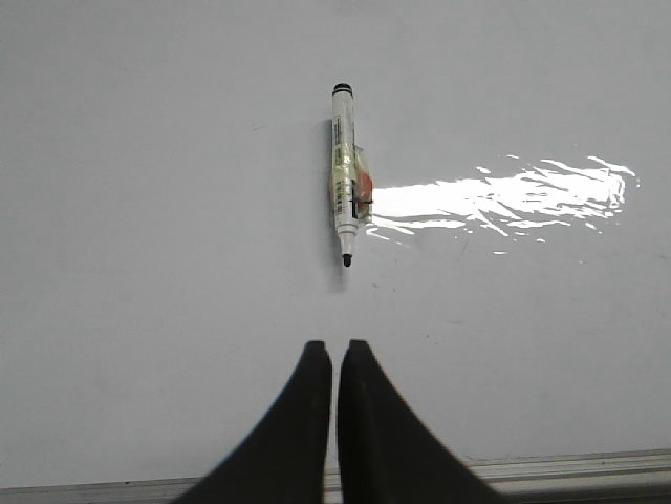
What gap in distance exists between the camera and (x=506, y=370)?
1.006 ft

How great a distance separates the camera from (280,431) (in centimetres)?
7.7

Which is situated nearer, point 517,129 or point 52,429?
point 52,429

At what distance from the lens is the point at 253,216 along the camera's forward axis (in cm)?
35.5

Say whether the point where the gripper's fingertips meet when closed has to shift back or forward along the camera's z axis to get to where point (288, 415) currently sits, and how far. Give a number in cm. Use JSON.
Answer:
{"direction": "back", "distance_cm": 3.5}

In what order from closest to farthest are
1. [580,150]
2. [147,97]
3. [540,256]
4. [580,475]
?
[580,475], [540,256], [580,150], [147,97]

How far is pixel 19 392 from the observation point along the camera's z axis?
30.7 cm

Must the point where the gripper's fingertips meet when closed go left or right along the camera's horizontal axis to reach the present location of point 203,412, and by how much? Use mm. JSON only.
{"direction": "left", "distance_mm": 76}

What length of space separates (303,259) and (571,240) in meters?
0.177

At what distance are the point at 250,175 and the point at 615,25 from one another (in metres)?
0.320

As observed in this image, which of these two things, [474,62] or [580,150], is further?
[474,62]

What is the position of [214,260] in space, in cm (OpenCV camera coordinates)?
(-8.0, 2.0, 34.1)

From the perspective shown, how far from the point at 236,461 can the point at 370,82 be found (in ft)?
1.206

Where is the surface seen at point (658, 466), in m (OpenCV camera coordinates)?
(0.175, 0.128, 0.282)

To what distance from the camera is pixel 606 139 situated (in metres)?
0.377

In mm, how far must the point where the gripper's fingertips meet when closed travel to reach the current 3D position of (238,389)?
207

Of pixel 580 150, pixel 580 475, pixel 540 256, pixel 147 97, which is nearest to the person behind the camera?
pixel 580 475

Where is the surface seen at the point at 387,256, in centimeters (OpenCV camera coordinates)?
(3.4, 1.7, 34.0)

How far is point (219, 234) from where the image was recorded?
34.9 centimetres

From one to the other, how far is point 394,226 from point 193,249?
13.6 centimetres

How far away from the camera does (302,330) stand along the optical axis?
320 millimetres

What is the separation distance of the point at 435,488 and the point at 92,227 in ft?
1.117

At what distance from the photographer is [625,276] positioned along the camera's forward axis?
33.2 centimetres

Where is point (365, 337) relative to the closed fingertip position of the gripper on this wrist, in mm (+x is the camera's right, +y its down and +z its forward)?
(18, 32, 201)

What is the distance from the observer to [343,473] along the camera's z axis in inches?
3.98
